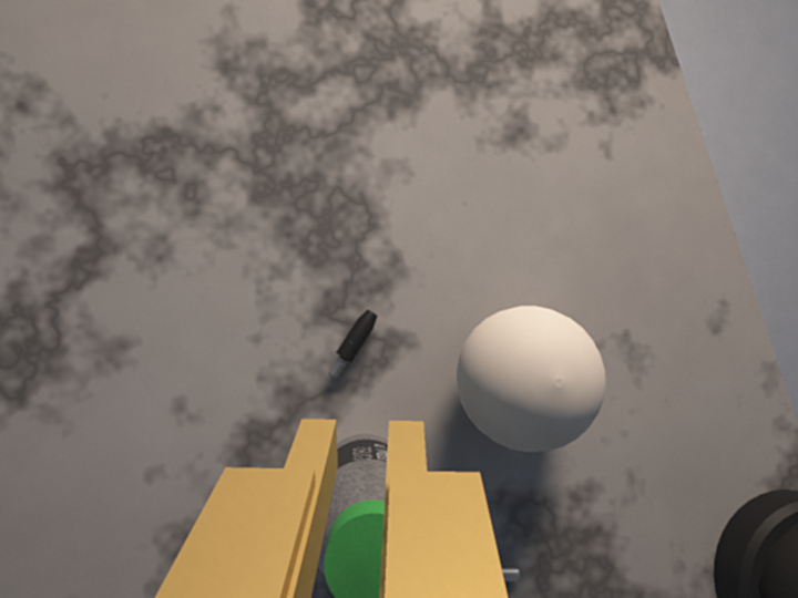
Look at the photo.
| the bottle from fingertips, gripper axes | left: 0.4cm, down: 3.4cm, forward: 0.8cm |
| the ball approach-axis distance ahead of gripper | 5.9cm |
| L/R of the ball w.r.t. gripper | right |
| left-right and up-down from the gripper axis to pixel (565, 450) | right: 9.8cm, down: 7.9cm |
